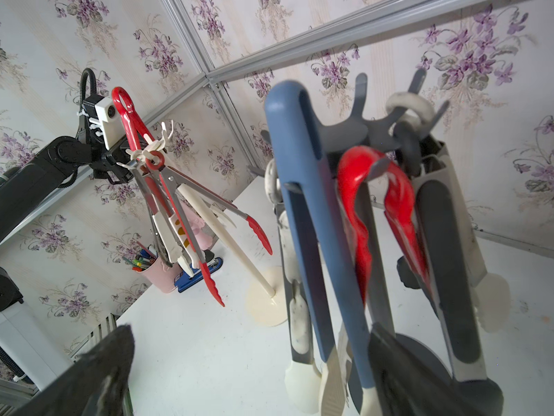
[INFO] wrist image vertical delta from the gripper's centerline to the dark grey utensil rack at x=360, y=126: Up 68mm
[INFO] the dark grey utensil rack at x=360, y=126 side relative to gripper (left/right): Right
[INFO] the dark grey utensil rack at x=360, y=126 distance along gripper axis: 65mm
